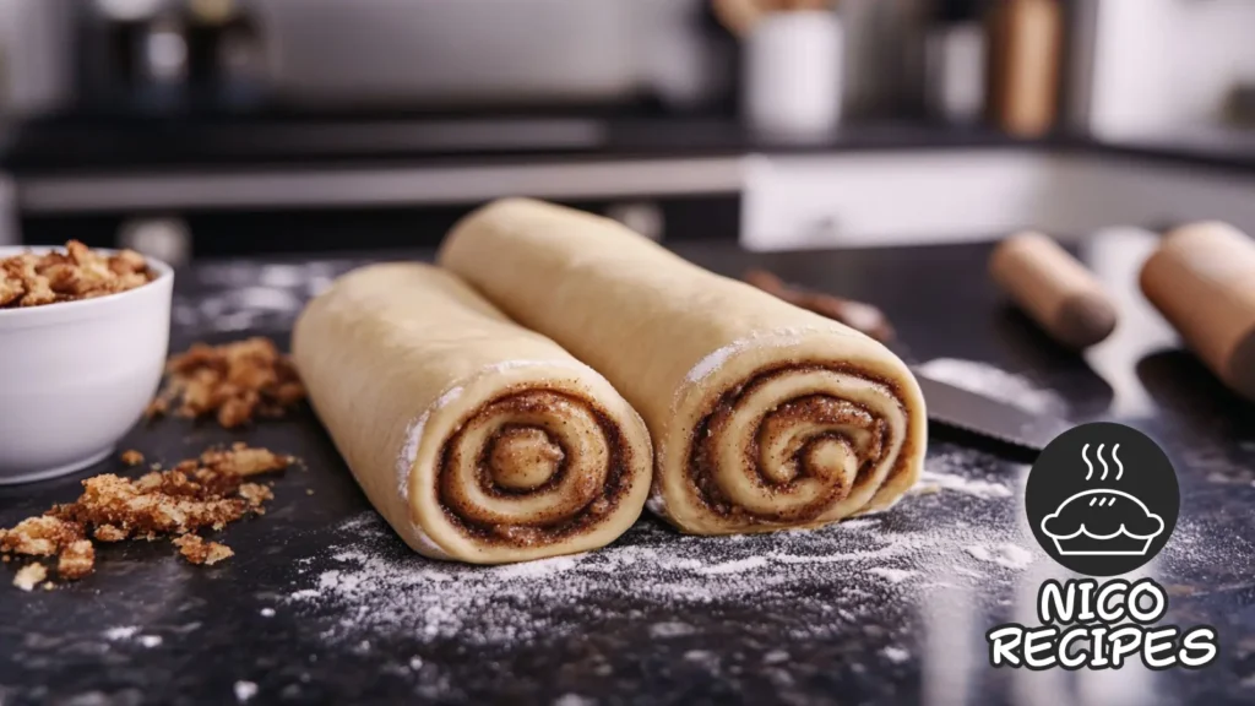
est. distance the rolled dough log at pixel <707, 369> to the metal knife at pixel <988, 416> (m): 0.150
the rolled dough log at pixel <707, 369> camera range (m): 0.657
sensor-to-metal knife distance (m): 0.747
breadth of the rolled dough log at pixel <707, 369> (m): 0.087
